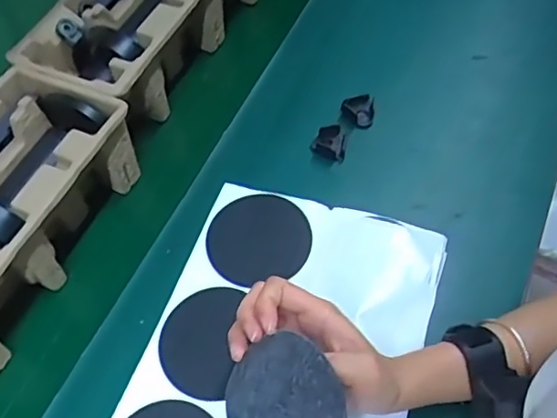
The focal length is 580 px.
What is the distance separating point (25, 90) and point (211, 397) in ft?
1.24

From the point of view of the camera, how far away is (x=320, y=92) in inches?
34.50

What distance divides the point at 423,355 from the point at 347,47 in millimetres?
530

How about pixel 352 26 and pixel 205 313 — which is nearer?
pixel 205 313

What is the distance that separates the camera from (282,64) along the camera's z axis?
0.78 m

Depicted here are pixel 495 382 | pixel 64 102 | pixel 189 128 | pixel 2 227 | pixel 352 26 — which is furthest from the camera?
pixel 352 26

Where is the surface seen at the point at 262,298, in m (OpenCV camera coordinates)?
(-0.011, 0.061, 0.395)

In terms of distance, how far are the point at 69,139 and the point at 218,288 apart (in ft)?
0.65

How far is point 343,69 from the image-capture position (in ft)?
2.85

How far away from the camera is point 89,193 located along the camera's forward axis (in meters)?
0.61

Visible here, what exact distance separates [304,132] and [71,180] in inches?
18.22

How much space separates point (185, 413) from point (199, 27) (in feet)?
1.51

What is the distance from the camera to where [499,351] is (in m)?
0.43

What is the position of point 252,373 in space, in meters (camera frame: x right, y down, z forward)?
(-0.017, 0.111, 0.389)

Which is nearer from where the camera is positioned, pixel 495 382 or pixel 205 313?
pixel 495 382

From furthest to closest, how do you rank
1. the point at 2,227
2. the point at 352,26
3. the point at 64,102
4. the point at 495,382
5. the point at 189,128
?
the point at 352,26, the point at 189,128, the point at 64,102, the point at 2,227, the point at 495,382

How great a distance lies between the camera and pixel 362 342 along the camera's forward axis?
39.3 cm

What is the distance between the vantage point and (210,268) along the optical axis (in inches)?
20.52

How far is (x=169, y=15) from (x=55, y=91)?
0.15 metres

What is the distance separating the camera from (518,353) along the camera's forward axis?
0.45m

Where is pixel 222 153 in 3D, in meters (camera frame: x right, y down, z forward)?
(-0.061, -0.060, 0.632)

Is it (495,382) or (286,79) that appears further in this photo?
(286,79)

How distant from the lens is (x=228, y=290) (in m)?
0.50
